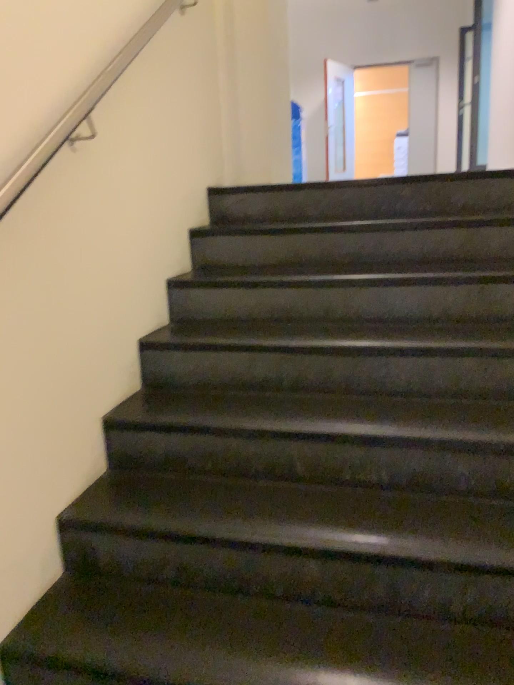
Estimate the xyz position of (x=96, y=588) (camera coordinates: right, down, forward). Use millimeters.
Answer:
(-402, 641, 1444)

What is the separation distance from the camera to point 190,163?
2.42m

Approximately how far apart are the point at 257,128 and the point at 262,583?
2.06 meters

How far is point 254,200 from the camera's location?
8.21ft

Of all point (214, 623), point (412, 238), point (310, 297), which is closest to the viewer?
point (214, 623)

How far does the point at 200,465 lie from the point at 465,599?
2.47ft

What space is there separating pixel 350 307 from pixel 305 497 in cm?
71

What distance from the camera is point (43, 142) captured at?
1.31 m

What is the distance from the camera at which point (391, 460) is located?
1489 millimetres

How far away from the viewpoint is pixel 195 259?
7.62ft

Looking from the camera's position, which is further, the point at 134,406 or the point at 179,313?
the point at 179,313

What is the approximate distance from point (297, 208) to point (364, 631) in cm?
169

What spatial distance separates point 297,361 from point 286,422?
24 centimetres

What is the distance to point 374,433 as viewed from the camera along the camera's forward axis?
152 cm

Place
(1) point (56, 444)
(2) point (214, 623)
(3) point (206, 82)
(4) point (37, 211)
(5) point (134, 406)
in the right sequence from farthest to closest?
1. (3) point (206, 82)
2. (5) point (134, 406)
3. (1) point (56, 444)
4. (4) point (37, 211)
5. (2) point (214, 623)

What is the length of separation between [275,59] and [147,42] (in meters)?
0.88

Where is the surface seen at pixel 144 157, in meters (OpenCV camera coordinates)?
(-0.38, -0.61, 1.97)

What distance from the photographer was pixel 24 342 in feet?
4.42

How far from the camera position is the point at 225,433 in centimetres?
160

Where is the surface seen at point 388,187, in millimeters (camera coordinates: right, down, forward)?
(548, -612, 2371)

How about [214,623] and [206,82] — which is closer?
[214,623]

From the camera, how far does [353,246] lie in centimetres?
216

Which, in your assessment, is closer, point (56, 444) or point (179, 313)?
point (56, 444)
